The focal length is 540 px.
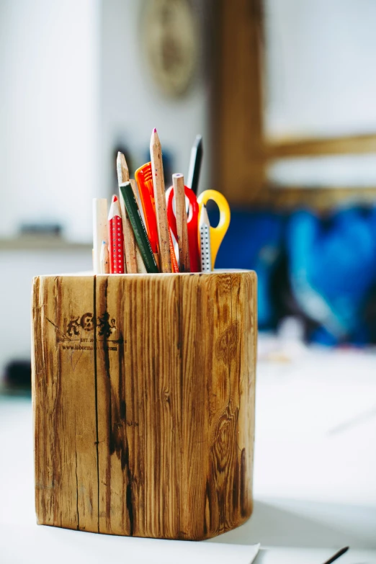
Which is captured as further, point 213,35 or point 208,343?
point 213,35

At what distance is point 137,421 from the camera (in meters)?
0.39

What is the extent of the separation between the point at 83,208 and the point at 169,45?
0.53 meters

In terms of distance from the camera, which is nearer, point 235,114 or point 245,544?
point 245,544

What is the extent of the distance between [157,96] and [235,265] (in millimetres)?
462

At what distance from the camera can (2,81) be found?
3.17 ft

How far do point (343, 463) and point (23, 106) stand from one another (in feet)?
2.72

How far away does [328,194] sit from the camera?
1399 mm

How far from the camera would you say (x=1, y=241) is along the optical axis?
865 millimetres

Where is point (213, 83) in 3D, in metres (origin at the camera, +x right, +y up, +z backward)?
(0.07, 0.56, -1.54)

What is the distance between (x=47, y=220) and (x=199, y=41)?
76cm

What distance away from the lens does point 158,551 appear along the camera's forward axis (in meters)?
0.37

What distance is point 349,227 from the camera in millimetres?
1312

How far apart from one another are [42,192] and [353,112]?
81 cm

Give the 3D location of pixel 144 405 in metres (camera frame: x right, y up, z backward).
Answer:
(-0.03, -0.09, -0.39)

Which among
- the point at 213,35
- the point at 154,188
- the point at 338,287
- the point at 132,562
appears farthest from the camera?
the point at 213,35

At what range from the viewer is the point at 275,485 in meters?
0.49

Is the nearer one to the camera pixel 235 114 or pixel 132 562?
pixel 132 562

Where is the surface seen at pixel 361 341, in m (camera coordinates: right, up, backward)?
(0.42, -0.14, -1.29)

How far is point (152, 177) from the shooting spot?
420 millimetres

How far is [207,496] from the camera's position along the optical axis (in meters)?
0.39

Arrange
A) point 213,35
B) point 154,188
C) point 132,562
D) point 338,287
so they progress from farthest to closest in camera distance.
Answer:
point 213,35 > point 338,287 > point 154,188 > point 132,562

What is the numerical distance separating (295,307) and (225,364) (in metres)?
0.98
